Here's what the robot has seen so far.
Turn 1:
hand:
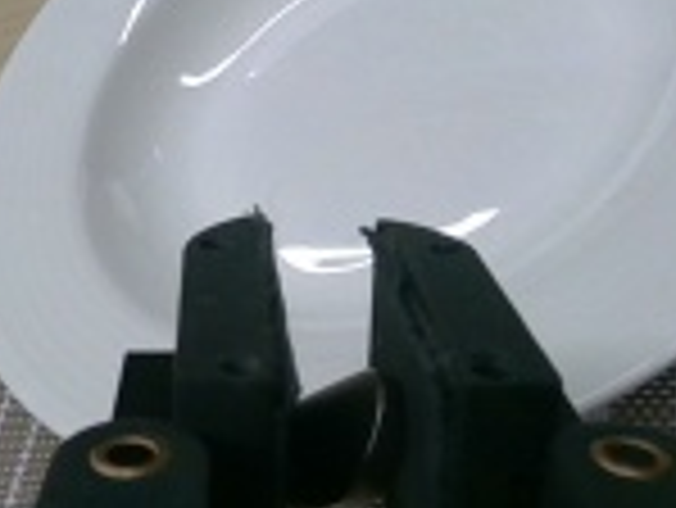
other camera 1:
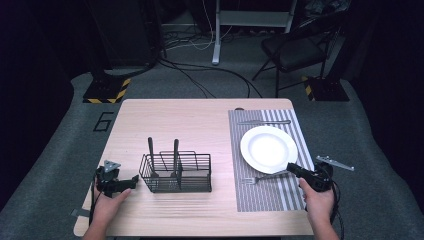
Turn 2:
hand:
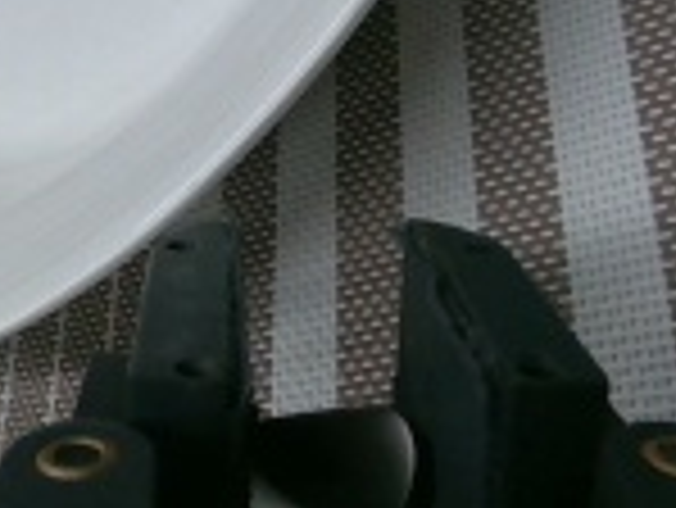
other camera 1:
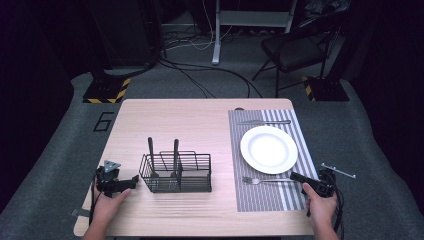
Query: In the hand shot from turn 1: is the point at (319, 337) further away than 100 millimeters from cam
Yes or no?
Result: yes
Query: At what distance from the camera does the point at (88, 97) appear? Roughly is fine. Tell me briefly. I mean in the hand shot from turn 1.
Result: Somewhere near 256 millimeters.
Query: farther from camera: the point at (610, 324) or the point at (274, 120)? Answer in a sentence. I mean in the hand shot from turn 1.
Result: The point at (274, 120) is the more distant one.
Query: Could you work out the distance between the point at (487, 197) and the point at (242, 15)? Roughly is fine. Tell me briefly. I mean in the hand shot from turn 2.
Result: Estimated: 43 millimeters.
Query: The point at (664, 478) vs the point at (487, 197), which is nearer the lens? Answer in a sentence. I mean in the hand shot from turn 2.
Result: The closer one is the point at (664, 478).
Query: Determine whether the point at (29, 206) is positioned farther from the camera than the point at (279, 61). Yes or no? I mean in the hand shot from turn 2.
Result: yes
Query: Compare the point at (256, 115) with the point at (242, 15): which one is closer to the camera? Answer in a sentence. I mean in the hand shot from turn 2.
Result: That would be the point at (256, 115).
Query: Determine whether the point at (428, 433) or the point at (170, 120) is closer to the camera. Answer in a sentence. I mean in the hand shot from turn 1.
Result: Pretty sure it's the point at (428, 433).
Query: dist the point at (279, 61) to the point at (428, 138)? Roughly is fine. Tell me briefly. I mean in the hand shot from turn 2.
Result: Approximately 35 millimeters.
